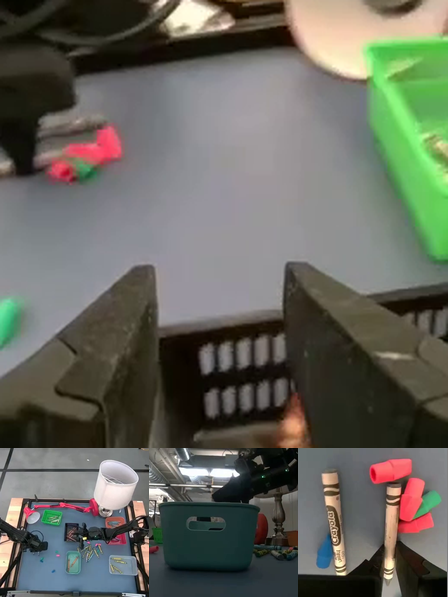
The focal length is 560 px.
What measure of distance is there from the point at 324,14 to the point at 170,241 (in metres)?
0.244

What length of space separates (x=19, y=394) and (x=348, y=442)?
4.6cm

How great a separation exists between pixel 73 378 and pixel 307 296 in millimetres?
42

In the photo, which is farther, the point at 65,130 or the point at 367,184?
the point at 65,130

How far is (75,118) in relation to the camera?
1.371ft

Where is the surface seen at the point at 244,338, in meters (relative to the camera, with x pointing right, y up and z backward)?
(0.007, -0.041, -0.209)

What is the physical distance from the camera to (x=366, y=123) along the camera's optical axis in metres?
0.402

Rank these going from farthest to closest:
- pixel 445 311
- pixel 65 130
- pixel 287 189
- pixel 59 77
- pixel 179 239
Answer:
1. pixel 65 130
2. pixel 287 189
3. pixel 179 239
4. pixel 59 77
5. pixel 445 311

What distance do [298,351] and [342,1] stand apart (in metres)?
0.412

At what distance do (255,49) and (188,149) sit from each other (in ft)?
0.513

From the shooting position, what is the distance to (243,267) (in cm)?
30.1

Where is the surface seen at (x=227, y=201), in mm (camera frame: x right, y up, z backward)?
(1, 14, -342)

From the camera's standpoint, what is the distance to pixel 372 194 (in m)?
0.343

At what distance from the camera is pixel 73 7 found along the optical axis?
1.019 feet

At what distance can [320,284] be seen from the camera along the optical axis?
0.318ft

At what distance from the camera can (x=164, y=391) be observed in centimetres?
19.3

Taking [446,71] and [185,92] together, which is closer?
[446,71]

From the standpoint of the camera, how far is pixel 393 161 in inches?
13.68

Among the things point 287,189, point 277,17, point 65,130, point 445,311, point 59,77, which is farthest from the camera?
point 277,17

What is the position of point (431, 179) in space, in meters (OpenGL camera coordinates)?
(0.094, 0.021, -0.269)

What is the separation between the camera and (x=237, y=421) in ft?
0.749

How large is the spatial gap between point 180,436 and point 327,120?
269 mm
